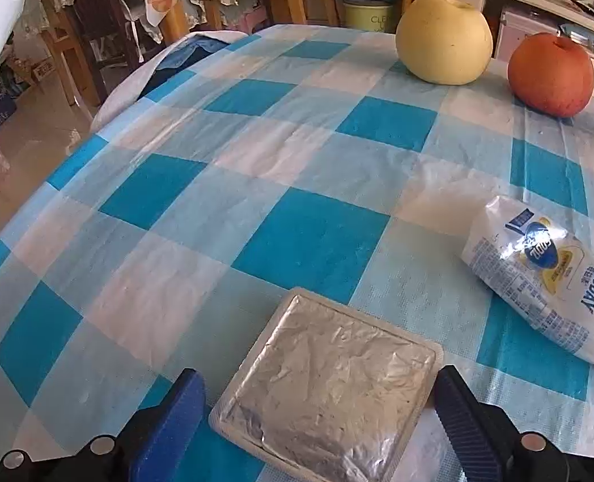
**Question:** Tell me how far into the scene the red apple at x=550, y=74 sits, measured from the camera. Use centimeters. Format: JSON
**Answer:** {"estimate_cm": 19.2}

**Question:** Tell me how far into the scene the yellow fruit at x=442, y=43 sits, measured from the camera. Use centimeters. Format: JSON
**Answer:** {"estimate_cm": 21.4}

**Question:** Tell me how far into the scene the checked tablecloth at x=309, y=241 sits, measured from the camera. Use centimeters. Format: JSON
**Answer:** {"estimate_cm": 16.0}

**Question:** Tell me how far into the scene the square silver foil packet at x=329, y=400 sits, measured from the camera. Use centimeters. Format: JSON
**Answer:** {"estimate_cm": 9.4}

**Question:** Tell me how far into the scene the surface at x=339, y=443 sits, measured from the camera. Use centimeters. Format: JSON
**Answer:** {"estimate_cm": 8.6}

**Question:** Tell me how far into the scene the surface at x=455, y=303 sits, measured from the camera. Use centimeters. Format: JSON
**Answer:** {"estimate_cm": 13.1}

